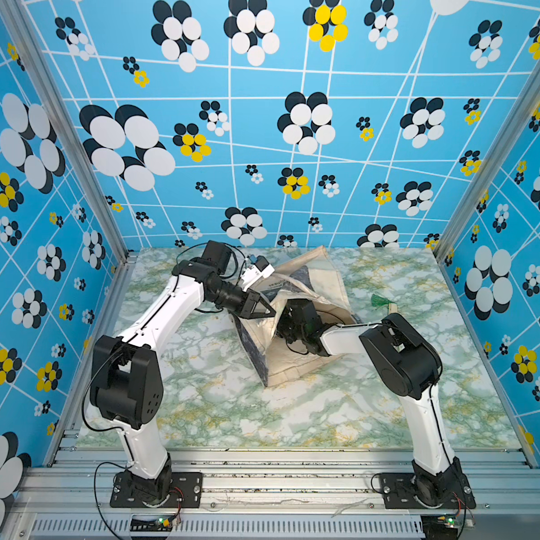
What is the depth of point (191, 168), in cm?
100.9
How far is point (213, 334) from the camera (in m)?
1.016
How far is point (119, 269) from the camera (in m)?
1.251
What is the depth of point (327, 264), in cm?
98.6
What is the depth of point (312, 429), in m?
0.840
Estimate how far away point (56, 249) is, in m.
0.885
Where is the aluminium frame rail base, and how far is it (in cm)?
(247, 493), 76.3 cm
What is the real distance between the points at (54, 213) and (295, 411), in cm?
82.6
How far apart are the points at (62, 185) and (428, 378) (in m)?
1.002
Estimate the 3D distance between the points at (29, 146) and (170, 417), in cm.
74.3
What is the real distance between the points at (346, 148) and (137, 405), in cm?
86.3
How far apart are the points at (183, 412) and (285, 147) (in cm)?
78.8
